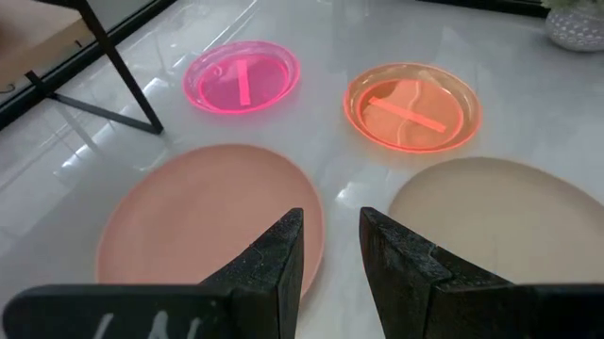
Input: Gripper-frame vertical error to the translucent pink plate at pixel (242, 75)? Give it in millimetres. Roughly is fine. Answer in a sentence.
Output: Go 37 millimeters up.
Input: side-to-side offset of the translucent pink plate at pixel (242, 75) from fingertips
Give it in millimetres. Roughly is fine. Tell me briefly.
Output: 99 millimeters left or so.
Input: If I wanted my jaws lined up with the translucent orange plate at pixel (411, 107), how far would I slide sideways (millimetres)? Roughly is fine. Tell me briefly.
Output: Close to 121 millimeters right.
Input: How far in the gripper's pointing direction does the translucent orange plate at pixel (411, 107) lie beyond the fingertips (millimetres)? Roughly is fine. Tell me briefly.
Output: Still 283 millimeters.
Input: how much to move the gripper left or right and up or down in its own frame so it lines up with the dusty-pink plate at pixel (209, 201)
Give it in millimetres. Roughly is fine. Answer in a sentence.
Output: Go 105 millimeters left and 75 millimeters down.
